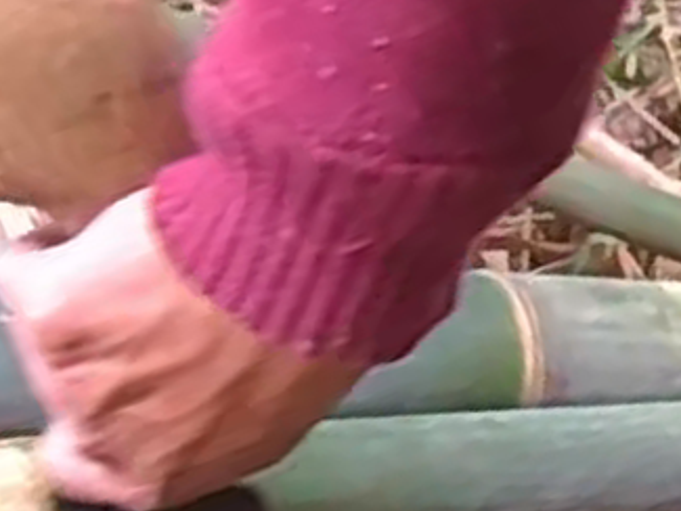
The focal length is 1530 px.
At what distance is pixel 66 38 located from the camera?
40.0 cm

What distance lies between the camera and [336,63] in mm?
329

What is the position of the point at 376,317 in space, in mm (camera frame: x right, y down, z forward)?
(9, 15, 376)

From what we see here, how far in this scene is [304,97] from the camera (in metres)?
0.335

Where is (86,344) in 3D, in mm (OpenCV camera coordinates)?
(-66, 24, 408)

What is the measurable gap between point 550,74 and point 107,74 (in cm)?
12.6

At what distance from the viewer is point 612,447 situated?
2.146 feet

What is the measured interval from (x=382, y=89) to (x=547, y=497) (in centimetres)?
33.1

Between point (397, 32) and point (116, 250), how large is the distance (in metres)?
0.123

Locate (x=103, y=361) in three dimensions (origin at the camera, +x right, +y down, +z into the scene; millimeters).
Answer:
(-61, 28, 410)

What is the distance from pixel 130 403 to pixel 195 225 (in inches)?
2.24

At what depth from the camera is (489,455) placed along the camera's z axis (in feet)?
2.011

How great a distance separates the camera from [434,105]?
13.06 inches

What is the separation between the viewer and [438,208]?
349 mm

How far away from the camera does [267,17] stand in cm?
33.6

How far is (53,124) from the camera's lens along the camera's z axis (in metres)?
0.405

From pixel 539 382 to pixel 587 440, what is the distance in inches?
5.02
